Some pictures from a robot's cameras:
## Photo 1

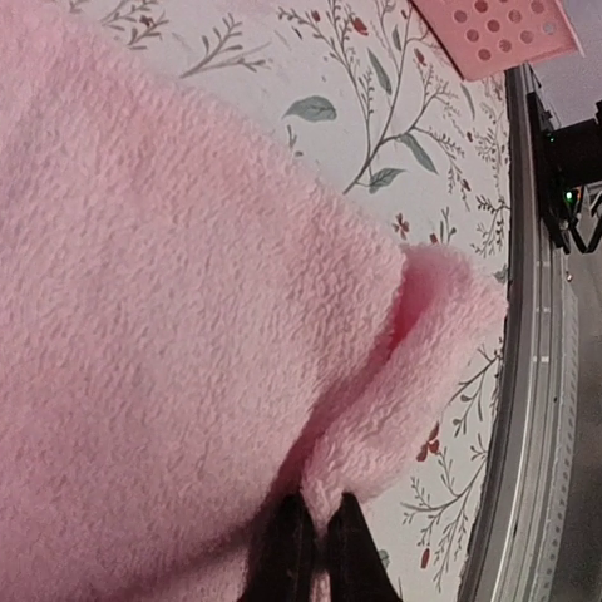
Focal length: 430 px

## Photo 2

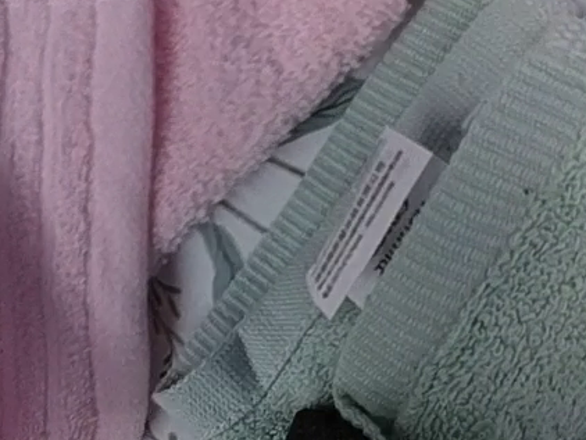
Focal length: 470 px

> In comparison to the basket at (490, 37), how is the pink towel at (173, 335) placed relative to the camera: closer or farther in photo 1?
closer
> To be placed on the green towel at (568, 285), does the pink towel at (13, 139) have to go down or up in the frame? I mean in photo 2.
down
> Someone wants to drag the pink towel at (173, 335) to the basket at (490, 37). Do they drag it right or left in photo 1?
right
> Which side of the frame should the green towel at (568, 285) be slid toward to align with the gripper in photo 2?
left
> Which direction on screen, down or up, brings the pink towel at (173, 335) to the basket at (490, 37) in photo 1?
up
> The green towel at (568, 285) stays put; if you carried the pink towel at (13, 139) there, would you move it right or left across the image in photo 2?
right
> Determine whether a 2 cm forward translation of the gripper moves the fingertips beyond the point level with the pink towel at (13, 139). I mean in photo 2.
no
